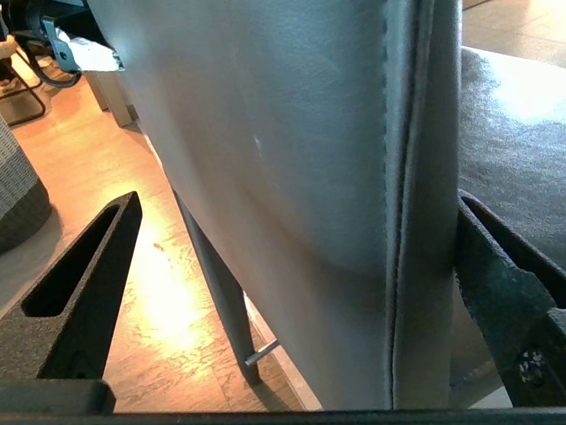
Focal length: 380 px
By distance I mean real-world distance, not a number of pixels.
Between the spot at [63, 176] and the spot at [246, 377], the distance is 121.5cm.
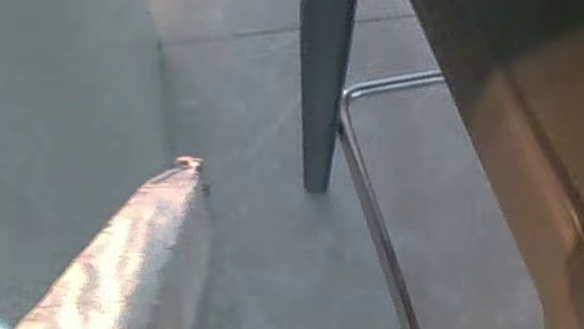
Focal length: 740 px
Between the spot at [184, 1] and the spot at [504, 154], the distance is 85.6cm.
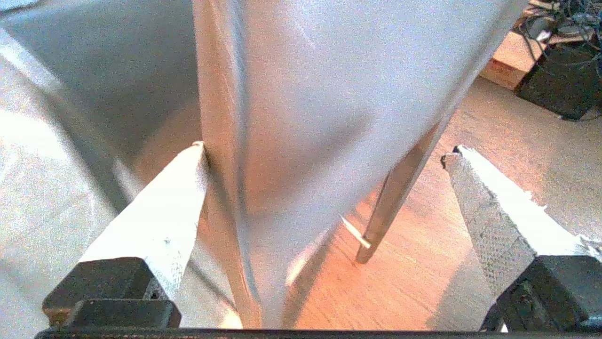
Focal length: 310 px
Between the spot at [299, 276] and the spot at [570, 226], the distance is 91.2cm.
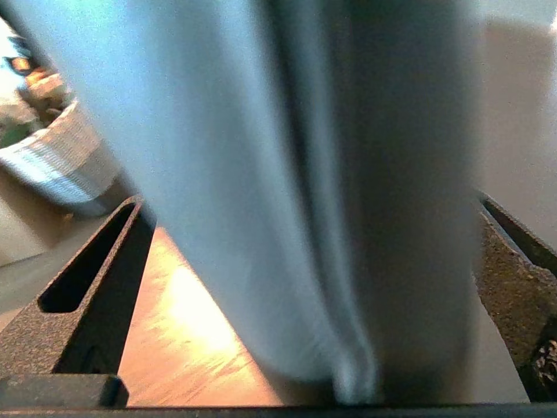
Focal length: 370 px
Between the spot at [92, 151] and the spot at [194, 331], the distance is 61.2cm.
